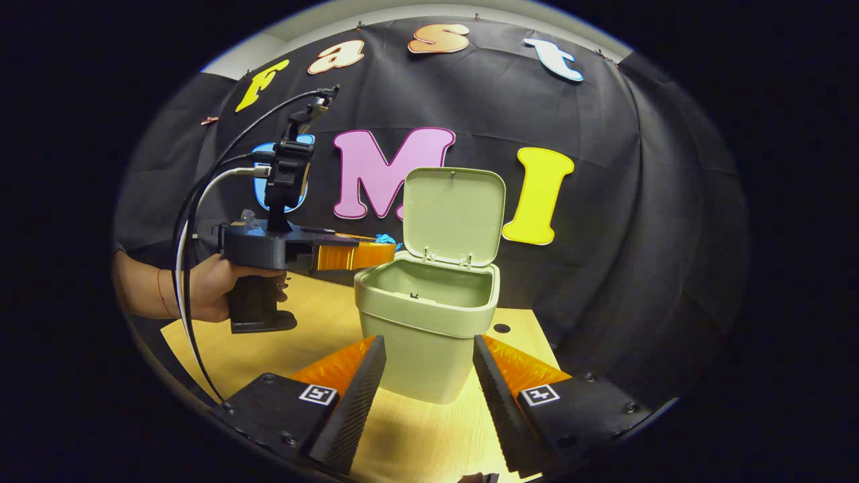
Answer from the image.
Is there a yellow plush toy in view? No.
Locate the lid and estimate the distance from the camera (mm). If something is missing from the image, reply "missing". x=453, y=215, 399mm
